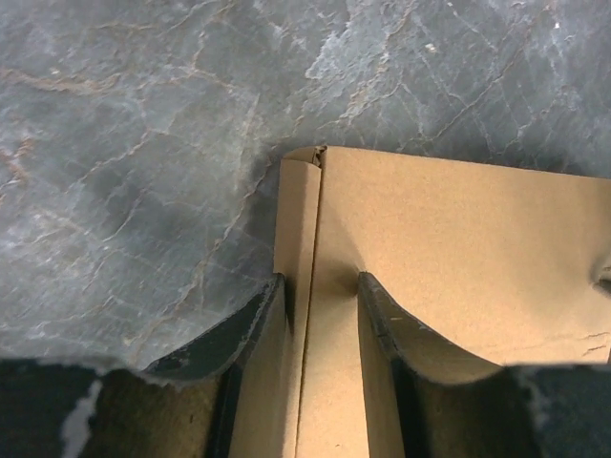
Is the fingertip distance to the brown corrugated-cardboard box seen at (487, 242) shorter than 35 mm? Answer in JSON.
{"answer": false}
